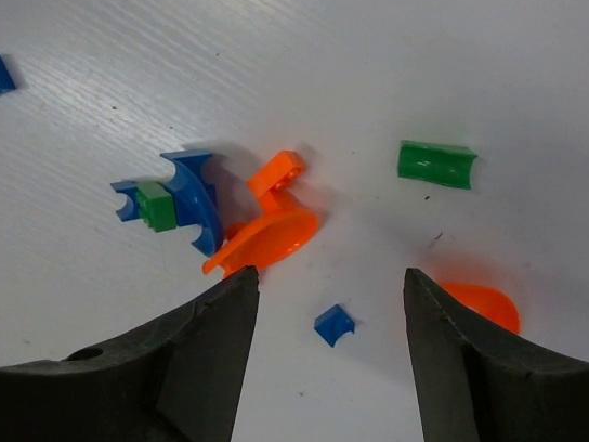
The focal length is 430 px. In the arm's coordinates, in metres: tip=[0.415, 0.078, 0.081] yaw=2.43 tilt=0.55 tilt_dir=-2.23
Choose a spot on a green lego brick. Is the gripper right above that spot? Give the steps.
Green lego brick: pixel (156, 204)
Spot straight below the gripper: (339, 218)
Offset right in the picture ≈ -0.078 m
Offset up in the picture ≈ 0.015 m
Picture right, in the arm's axes = (cos(yaw), sin(yaw)) = (cos(2.43), sin(2.43)) = (-0.757, 0.653)
Picture up, in the arm's axes = (-sin(yaw), cos(yaw)) = (-0.653, -0.757)
Move = offset right × picture right + offset up × picture up = -0.078 × (-0.757, 0.653) + 0.015 × (-0.653, -0.757) = (0.049, -0.062) m
Goal = tip + move = (0.415, 0.078) + (0.049, -0.062) = (0.464, 0.016) m
Length of the move = √(0.049² + (-0.062)²) = 0.079 m
Lined up (within 0.02 m)? 0.079 ≥ 0.02, so no
